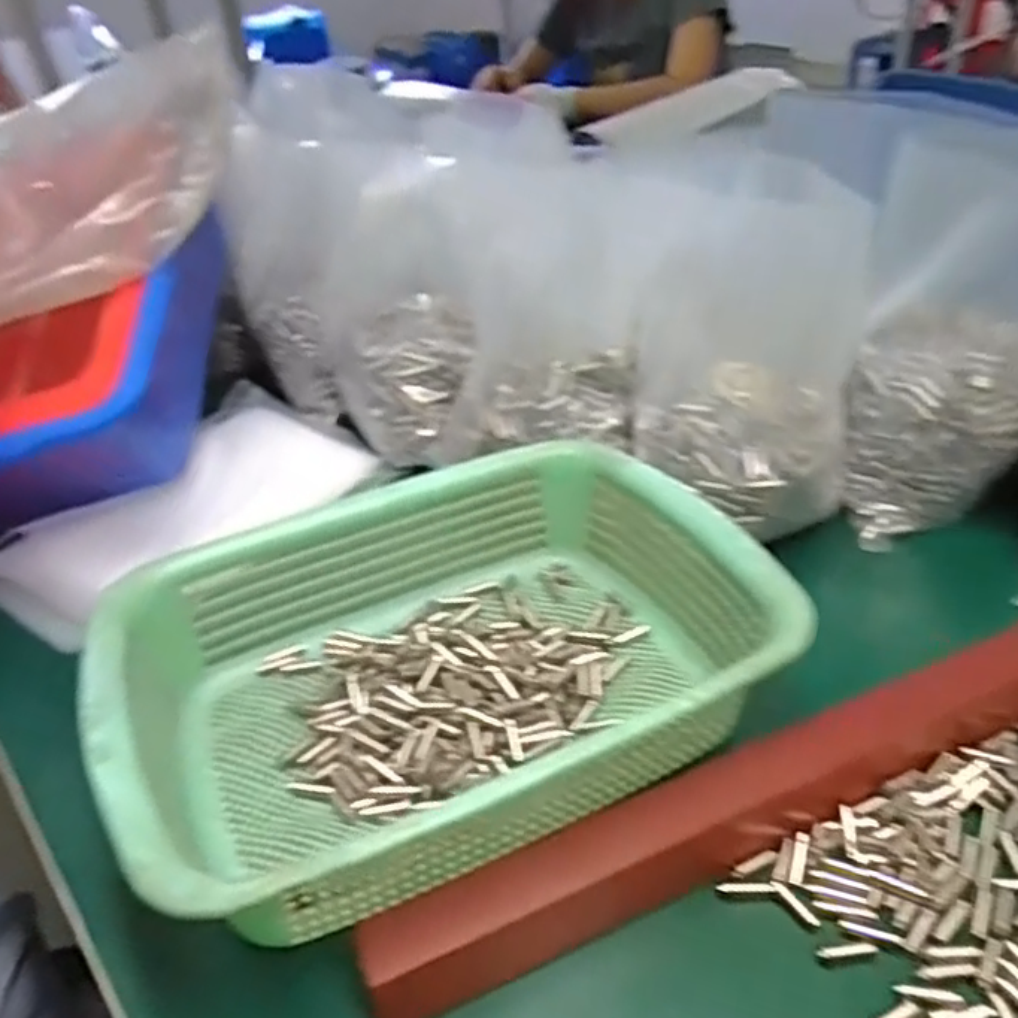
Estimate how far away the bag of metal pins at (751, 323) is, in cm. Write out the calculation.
Edge pixels: (780, 157), (759, 540)
Actual size ≈ 22.8 cm
Size in pixels = √((780 - 759)² + (540 - 157)²) = 384 px
Focal length ≈ 860 px
Distance from the camera = focal length · actual size / size in pixels = 860 · 22.8 / 384 = 51.1 cm
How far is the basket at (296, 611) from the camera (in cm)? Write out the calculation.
Edge pixels: (99, 815), (799, 583)
Actual size ≈ 35.7 cm
Size in pixels = √((799 - 99)² + (815 - 583)²) = 737 px
Distance from the camera = focal length · actual size / size in pixels = 860 · 35.7 / 737 = 41.7 cm
